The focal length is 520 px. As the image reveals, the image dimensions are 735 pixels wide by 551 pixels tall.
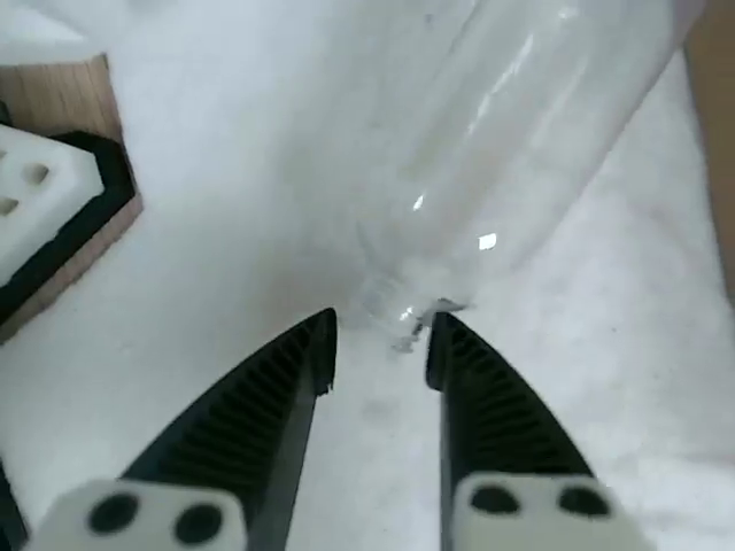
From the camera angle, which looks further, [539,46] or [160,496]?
[539,46]

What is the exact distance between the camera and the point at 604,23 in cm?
14.2

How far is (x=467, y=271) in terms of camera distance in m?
0.14

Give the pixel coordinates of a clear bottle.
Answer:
(517,138)

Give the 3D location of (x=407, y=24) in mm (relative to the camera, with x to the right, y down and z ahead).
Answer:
(8, -68, 141)

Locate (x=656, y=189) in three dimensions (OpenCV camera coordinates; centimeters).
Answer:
(7.8, -2.4, 14.6)

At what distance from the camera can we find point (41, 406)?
13.9 cm

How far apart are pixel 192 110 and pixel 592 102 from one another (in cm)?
10.8

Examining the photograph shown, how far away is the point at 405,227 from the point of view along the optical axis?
141 millimetres

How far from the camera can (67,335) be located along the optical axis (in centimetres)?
13.8

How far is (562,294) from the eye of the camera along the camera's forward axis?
0.479 ft

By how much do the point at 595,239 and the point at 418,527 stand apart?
0.10 metres

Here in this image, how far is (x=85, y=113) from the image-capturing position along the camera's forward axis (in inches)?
5.34

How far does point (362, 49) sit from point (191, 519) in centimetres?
11.9

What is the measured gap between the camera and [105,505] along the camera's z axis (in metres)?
0.07

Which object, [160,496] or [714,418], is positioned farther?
[714,418]

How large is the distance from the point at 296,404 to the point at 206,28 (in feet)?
0.33
